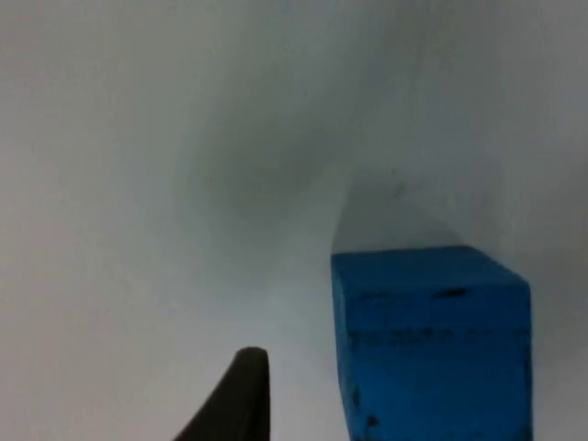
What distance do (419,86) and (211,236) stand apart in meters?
0.090

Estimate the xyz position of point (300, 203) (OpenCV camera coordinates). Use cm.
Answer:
(0.3, -1.2, 20.0)

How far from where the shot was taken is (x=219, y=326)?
20.5 centimetres

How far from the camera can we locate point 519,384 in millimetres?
155

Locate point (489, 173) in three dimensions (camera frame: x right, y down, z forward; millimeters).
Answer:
(69, -22, 199)

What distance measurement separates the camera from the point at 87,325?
0.205 meters

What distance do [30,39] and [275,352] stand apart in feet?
0.454

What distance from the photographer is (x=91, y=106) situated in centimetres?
19.5

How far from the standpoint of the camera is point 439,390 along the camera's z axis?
0.509 ft

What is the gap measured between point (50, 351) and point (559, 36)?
21.1 cm

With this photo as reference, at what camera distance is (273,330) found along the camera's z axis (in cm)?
20.6

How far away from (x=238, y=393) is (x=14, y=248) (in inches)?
5.51

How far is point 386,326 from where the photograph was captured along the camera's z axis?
15.3cm

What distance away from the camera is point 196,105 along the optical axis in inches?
7.68

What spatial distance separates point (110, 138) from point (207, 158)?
0.111 ft

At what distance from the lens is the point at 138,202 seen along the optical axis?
0.653 feet

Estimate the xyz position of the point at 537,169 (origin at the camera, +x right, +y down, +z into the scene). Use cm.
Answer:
(8.6, -2.4, 19.8)

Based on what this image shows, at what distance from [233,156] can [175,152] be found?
2.0cm
